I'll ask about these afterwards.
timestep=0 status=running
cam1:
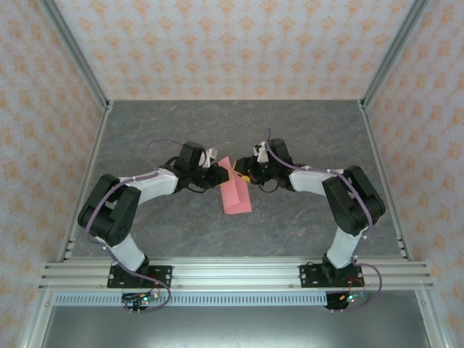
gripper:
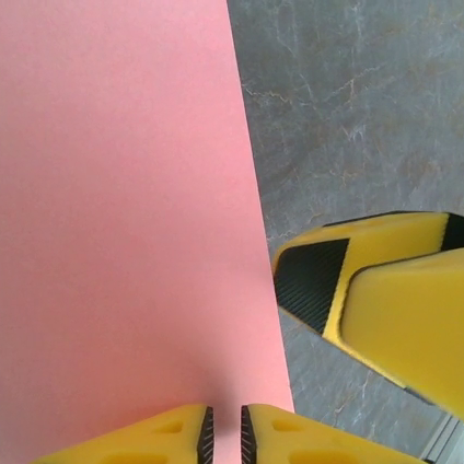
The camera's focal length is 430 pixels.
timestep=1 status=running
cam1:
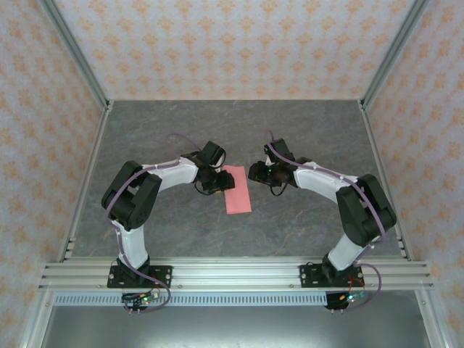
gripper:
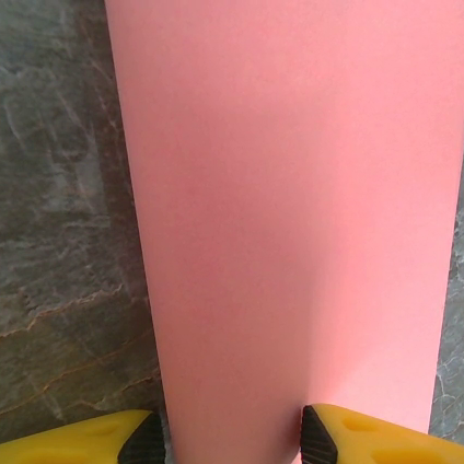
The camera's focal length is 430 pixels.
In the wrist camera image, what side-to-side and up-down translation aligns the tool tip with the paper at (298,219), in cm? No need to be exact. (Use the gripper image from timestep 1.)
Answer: 1 to the right, 4 up
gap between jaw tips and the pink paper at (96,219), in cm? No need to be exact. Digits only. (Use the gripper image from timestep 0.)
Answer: 5
